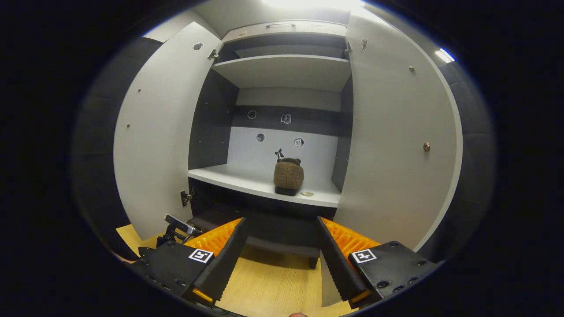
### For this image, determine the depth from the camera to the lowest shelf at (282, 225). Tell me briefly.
I'd say 46.7 centimeters.

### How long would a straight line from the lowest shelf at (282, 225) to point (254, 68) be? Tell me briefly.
Best guess: 66.2 centimeters.

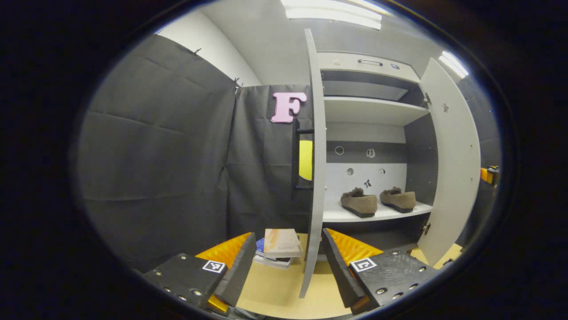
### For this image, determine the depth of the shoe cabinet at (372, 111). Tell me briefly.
I'd say 49.3 centimeters.

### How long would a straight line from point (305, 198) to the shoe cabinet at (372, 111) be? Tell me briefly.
Best guess: 75.3 centimeters.

